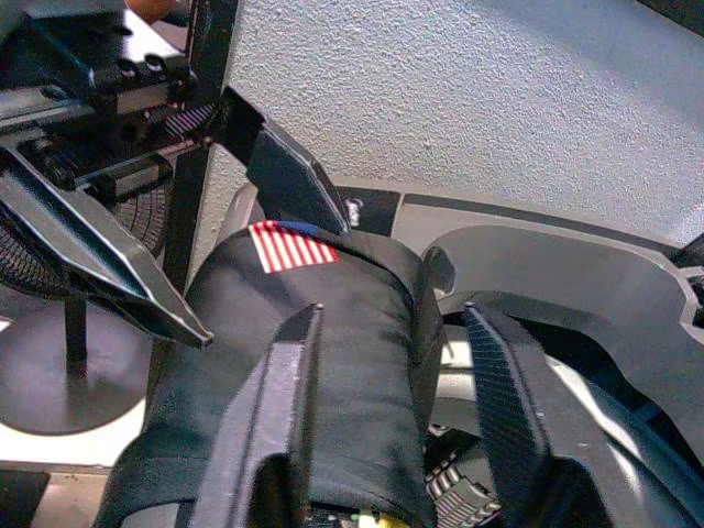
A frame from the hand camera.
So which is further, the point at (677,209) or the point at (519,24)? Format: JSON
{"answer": "point at (677,209)"}
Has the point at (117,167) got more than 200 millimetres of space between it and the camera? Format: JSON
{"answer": false}
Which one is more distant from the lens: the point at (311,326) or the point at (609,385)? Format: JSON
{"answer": "point at (609,385)"}
